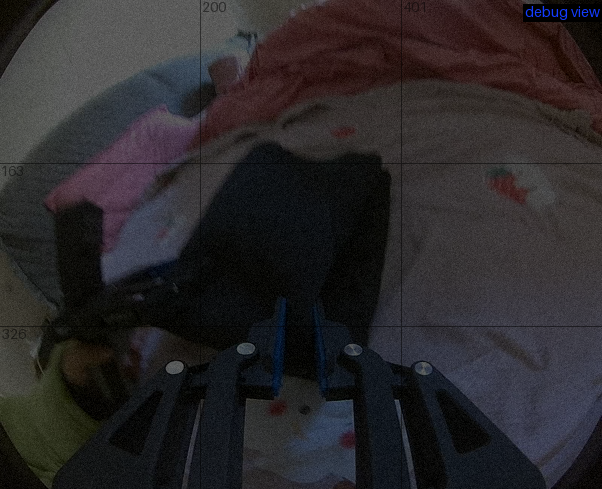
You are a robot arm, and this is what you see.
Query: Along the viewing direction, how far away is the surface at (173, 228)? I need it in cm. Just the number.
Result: 42.6
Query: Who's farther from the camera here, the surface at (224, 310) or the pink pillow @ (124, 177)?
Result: pink pillow @ (124, 177)
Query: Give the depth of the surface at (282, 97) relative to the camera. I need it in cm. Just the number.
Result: 52.6
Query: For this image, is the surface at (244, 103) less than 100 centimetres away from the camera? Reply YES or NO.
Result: YES
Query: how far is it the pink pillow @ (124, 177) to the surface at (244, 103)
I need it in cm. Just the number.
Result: 51.3
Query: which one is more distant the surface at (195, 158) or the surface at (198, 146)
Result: surface at (198, 146)
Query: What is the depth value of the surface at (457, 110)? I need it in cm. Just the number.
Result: 28.6
